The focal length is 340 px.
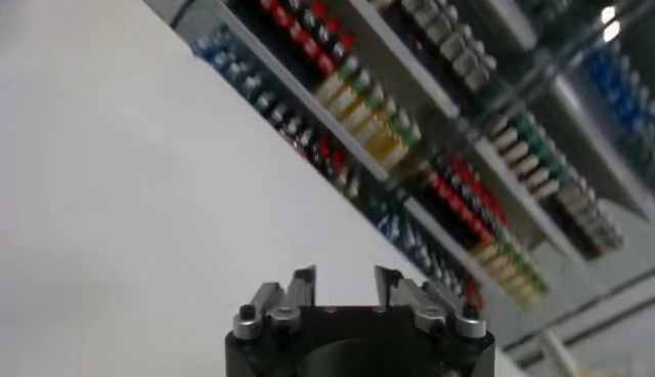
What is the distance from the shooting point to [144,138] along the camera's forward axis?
338 mm

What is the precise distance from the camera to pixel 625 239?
1.473m

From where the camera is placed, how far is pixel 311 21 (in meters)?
1.173

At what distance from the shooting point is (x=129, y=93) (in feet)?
1.186

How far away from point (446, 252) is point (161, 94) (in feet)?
5.345

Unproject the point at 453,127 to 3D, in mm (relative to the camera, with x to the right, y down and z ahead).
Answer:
(461, -242, 1232)

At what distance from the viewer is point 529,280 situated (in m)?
1.525

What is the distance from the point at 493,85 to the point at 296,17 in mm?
742

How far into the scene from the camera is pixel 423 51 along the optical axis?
122.3 cm

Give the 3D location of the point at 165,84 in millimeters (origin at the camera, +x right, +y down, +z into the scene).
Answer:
(-204, -137, 422)

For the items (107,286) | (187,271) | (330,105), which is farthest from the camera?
(330,105)

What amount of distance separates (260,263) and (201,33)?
1236 mm

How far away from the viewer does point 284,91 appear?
5.006 ft

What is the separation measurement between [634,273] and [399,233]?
0.965 meters

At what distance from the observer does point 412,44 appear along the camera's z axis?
121.2cm

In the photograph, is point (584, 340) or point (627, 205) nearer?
point (627, 205)

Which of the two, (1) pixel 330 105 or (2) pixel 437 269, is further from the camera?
(2) pixel 437 269

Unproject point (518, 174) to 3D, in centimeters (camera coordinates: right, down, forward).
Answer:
(78.2, -7.9, 137.7)

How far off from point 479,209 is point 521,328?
0.642 m

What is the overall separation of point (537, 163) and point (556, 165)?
0.076 metres

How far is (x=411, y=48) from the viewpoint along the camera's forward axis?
3.978ft

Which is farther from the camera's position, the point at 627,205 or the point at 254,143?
the point at 627,205

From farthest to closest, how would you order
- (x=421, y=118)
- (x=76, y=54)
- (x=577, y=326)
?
(x=577, y=326), (x=421, y=118), (x=76, y=54)
